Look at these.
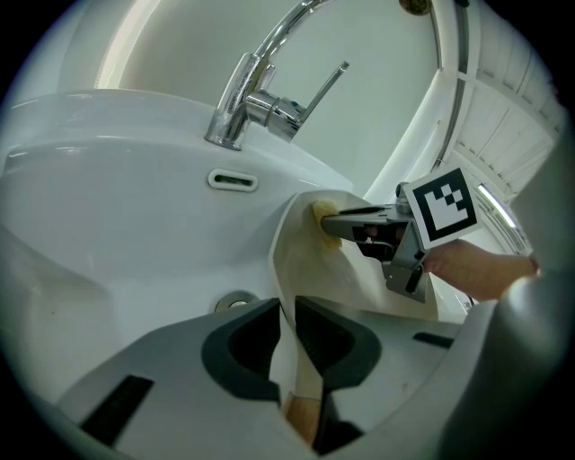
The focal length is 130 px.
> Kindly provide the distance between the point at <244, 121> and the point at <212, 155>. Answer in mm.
61 mm
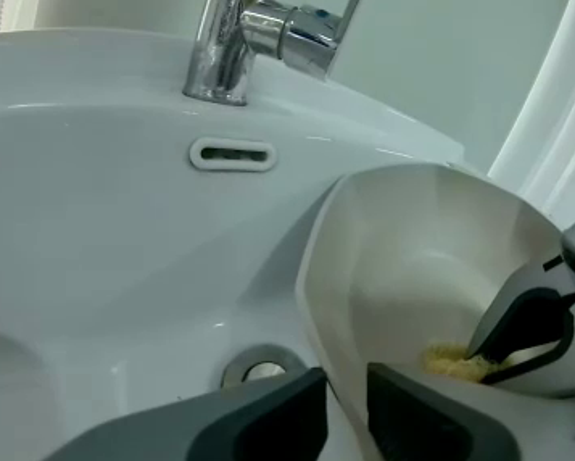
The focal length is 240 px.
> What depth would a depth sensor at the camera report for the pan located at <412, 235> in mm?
231 mm
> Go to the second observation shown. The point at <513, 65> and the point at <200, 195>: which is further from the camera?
the point at <513, 65>
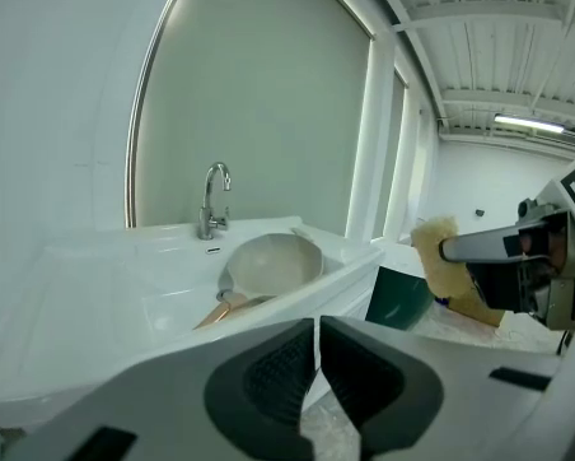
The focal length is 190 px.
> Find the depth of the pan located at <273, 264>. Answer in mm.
706 mm
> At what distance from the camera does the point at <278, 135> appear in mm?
977 mm
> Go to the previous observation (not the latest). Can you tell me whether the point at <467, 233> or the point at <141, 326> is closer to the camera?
the point at <141, 326>
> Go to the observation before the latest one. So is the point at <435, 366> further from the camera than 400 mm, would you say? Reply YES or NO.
NO
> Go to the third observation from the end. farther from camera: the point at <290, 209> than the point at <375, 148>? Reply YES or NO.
NO
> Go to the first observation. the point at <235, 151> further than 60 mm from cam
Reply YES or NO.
YES
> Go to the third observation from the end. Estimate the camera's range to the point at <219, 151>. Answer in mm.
108 mm
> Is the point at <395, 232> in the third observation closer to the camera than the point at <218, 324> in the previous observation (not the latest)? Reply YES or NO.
NO
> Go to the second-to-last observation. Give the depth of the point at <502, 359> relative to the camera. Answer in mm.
125 mm
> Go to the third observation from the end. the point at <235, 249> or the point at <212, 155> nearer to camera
the point at <212, 155>
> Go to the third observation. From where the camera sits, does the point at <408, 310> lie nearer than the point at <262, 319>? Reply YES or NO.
NO
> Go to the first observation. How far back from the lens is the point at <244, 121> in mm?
122 mm
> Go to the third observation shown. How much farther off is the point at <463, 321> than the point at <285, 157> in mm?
306 mm
